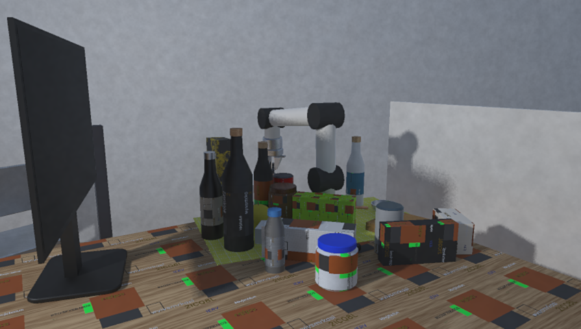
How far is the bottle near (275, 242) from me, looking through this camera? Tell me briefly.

Around 911 mm.

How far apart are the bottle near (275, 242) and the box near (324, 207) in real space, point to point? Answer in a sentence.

The distance is about 277 mm.

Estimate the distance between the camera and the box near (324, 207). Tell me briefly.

1153 mm from the camera.

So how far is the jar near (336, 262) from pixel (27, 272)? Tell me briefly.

About 682 mm.

